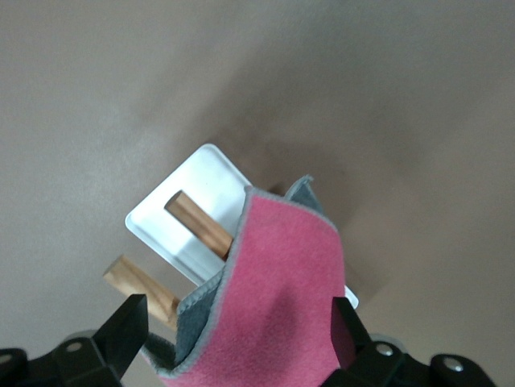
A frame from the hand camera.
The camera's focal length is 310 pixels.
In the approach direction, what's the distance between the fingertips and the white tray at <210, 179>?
Roughly 11.3cm.

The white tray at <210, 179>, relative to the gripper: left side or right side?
Left.

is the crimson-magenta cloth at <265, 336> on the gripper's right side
Yes.

